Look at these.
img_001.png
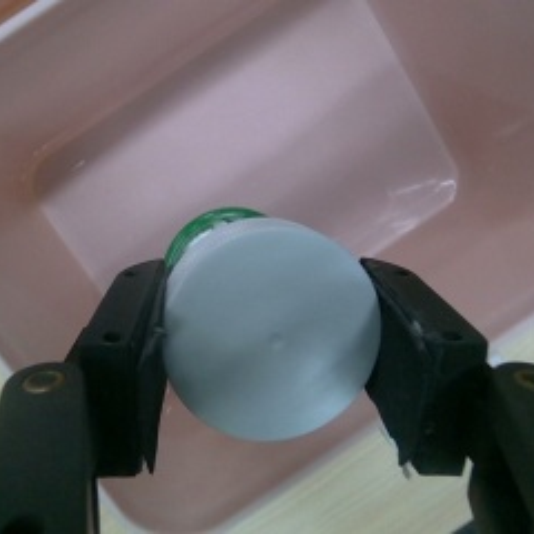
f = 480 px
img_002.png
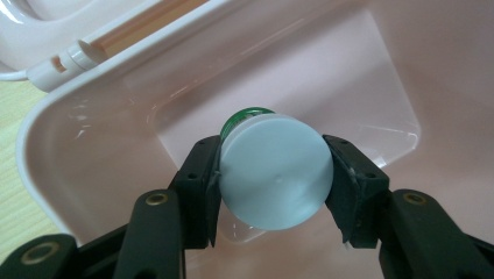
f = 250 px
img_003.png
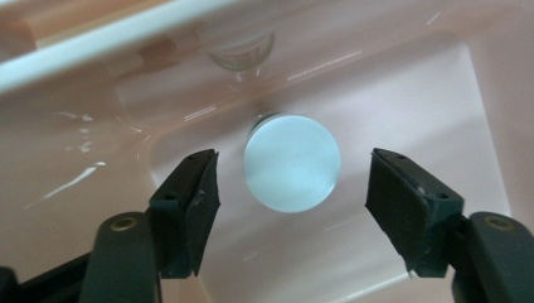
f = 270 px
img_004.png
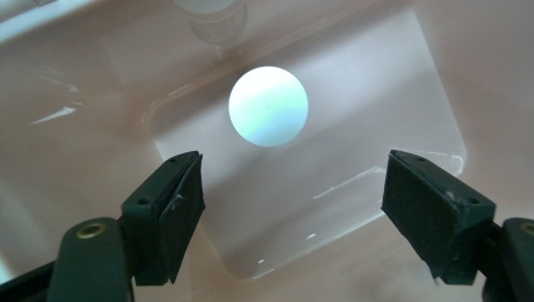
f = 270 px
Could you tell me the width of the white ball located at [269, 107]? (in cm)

3.9

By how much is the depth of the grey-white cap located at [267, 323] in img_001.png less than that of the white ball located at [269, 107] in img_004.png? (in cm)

4.6

